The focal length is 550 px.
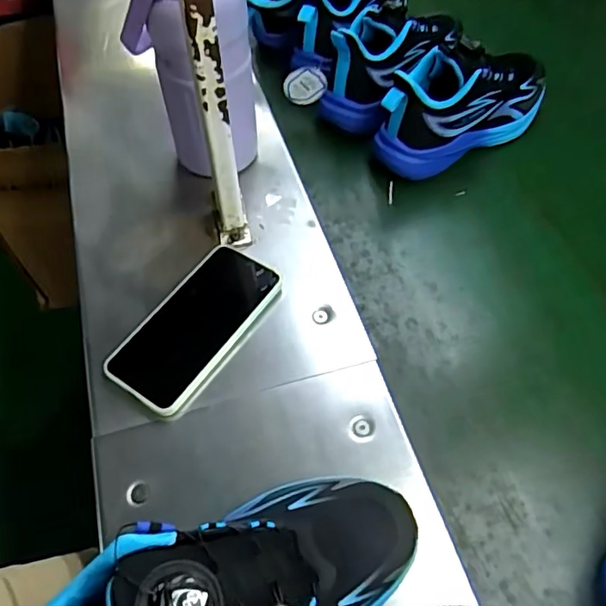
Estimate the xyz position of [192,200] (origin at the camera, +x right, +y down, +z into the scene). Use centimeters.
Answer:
(-11.7, -10.8, 58.0)

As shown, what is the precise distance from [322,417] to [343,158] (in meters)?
0.334

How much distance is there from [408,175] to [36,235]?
83.8cm

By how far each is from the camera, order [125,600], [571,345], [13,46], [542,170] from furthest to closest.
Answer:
[13,46]
[542,170]
[571,345]
[125,600]

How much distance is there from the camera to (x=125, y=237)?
0.552 m

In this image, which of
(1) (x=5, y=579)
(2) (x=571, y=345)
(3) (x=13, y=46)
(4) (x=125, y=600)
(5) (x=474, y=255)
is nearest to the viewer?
(4) (x=125, y=600)

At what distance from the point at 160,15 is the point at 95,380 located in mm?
305

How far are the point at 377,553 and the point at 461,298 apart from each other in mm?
275

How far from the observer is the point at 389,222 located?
1.910ft

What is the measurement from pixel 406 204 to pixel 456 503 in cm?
31.8

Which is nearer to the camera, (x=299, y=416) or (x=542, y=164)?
(x=299, y=416)

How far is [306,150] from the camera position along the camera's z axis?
0.657 meters

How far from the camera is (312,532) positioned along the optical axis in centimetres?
33.1

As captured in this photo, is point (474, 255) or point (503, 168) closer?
point (474, 255)

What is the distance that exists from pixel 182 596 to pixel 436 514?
21.5 centimetres

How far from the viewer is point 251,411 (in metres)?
0.440

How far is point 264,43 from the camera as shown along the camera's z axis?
75.3 centimetres

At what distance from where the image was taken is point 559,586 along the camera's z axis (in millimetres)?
382

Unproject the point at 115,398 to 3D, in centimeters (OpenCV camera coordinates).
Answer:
(-15.3, 7.8, 44.8)

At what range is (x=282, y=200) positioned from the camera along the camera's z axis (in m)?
0.573

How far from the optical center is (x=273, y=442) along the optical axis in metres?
0.426

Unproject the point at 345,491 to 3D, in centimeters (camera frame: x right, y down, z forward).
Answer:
(2.8, 12.3, 35.7)

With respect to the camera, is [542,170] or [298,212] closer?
[298,212]
